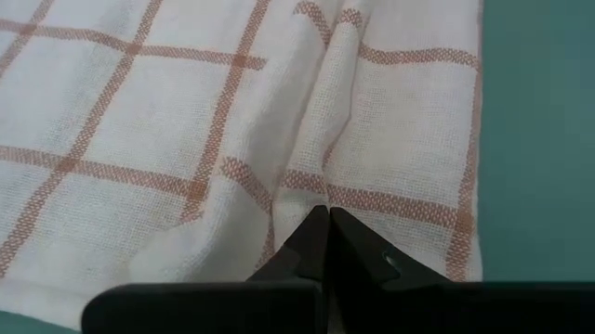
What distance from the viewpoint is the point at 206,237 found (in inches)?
3.86

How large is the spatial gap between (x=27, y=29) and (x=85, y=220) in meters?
0.12

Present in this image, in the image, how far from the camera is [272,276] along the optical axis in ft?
0.20

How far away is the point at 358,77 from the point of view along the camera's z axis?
0.427ft

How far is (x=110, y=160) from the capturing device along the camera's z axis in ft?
0.41

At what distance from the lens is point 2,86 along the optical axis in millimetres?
146

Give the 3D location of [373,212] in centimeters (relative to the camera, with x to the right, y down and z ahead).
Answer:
(2.6, 1.5, 10.8)

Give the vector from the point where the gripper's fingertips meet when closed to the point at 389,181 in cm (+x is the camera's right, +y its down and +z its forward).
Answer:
(2.3, -1.5, 0.2)

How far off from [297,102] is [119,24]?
113 millimetres

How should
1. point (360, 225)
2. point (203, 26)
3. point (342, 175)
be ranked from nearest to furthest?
point (360, 225) < point (342, 175) < point (203, 26)

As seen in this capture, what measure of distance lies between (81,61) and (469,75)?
7.07 inches

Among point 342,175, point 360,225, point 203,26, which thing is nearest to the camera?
point 360,225

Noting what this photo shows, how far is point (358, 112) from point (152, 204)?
3.53 inches

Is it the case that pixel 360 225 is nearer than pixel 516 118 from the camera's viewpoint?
Yes

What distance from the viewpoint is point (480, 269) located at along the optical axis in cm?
10.1

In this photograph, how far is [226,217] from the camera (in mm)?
100

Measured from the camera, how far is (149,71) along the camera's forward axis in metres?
0.14

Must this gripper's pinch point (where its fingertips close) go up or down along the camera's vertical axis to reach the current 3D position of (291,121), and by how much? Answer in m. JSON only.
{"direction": "up", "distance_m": 0.038}

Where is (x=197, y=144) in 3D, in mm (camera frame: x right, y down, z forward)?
(-42, -11, 124)

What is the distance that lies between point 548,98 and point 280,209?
13.8cm

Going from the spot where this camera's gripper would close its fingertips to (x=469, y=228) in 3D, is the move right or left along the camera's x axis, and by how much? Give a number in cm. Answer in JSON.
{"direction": "right", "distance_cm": 4.8}

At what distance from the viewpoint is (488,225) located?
0.12 meters

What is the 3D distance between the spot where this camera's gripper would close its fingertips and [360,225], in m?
0.02

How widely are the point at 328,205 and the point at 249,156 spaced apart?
0.03 m

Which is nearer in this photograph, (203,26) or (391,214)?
(391,214)

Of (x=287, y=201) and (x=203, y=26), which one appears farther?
(x=203, y=26)

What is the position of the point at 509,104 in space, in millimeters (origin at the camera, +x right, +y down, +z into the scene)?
(99, -31, 141)
